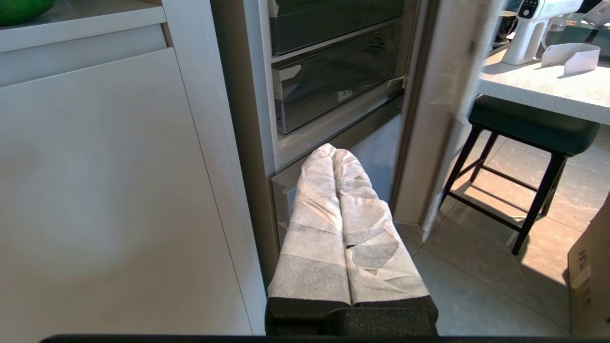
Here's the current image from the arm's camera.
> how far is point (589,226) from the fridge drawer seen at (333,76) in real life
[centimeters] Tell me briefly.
Best guess: 132.5cm.
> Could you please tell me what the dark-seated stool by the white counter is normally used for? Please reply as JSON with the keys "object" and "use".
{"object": "stool", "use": "sitting on"}
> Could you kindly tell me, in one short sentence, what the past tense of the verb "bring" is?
The past tense of "bring" is "brought".
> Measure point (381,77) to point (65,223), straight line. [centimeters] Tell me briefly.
Best guess: 76.7cm.
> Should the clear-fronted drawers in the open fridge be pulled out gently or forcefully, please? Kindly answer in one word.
Gently
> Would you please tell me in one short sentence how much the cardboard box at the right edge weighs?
I'm sorry, but I can't tell the box's weight from the photo.
